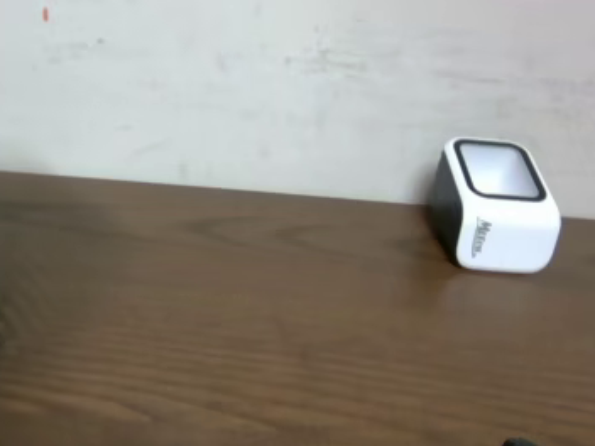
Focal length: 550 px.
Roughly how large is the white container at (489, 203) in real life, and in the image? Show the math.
Real size: about 12.2 cm
Edges: (430, 199), (557, 211)
Apparent size = sqrt((557 - 430)^2 + (211 - 199)^2) = 128 px
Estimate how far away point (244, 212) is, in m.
0.565
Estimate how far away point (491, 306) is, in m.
0.447
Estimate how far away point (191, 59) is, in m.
0.552
